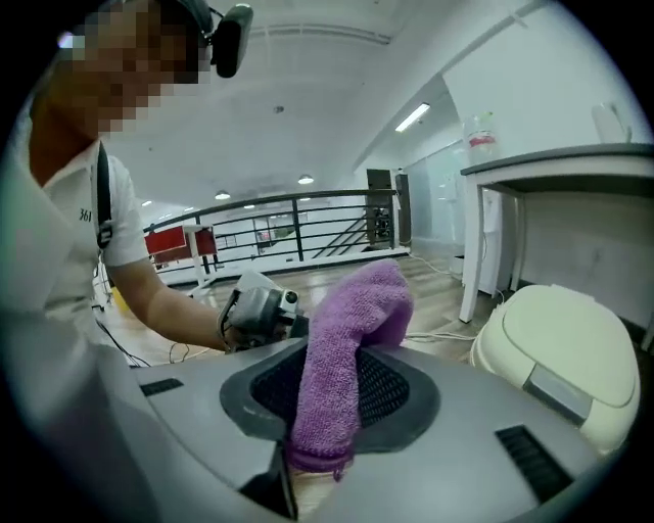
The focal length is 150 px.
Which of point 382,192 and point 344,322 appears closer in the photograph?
point 344,322

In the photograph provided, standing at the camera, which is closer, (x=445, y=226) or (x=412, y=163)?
(x=445, y=226)

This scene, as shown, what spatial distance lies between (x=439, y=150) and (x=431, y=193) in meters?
1.131

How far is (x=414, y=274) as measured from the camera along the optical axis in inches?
56.90

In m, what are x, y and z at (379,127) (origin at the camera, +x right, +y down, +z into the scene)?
(0.860, -2.329, 2.067)

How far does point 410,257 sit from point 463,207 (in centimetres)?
219.1

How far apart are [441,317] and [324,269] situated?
1441mm

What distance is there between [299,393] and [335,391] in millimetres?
23

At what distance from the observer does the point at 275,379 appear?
0.064 m

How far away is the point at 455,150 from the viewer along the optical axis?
2416 mm

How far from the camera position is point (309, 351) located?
8.5 cm

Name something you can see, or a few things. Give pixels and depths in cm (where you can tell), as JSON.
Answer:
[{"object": "cloth", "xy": [342, 379], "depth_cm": 7.8}, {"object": "bin", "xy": [563, 359]}, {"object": "white table", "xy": [553, 164]}]

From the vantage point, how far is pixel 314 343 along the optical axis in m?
0.086

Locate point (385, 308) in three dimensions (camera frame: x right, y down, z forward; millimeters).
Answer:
(36, 30, 93)

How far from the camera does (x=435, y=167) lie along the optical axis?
3092 mm

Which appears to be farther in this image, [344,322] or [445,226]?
[445,226]

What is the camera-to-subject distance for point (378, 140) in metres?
2.403

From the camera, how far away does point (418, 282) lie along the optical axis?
1236 millimetres
